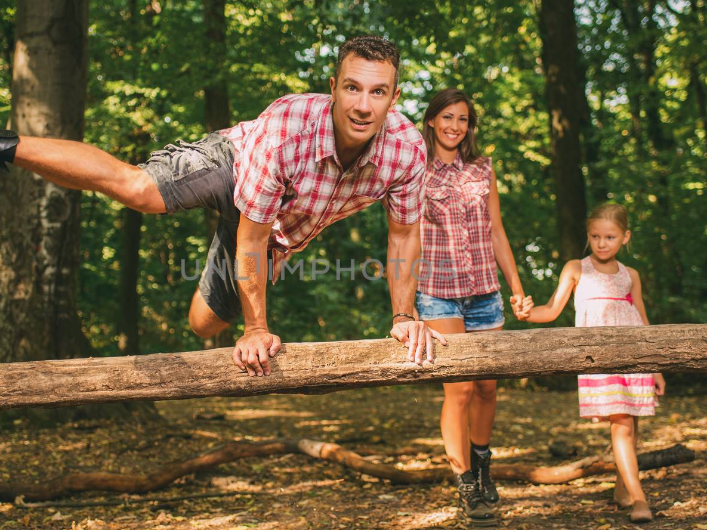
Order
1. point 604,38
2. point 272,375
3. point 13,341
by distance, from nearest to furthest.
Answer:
point 272,375 → point 13,341 → point 604,38

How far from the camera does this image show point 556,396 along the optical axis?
33.4 feet

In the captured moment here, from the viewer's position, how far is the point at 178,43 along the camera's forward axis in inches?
354

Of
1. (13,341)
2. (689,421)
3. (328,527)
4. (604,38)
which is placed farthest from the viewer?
(604,38)

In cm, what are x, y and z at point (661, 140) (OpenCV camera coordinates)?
(564, -228, 1411)

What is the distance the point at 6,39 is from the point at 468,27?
655 cm

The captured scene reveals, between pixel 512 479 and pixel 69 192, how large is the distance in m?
4.08

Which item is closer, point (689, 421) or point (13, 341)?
point (13, 341)

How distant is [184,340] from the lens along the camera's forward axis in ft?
49.4

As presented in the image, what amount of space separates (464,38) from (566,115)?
6.51 feet

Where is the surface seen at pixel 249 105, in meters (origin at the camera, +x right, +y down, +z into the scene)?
(-1.46, -2.25, 10.53)

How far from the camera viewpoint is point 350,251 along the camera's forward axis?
16549mm

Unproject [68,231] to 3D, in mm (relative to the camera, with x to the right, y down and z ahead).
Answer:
(-2324, -277, 6017)

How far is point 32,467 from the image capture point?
5.35m

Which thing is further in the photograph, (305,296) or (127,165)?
(305,296)

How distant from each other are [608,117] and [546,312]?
13242 mm

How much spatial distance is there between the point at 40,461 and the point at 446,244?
345cm

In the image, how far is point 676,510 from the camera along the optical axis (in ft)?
14.6

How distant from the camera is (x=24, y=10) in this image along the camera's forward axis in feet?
19.3

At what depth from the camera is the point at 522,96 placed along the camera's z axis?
1550 cm

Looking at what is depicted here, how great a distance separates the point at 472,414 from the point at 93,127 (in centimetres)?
761

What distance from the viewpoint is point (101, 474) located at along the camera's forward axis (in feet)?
15.9

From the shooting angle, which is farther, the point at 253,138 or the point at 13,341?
the point at 13,341
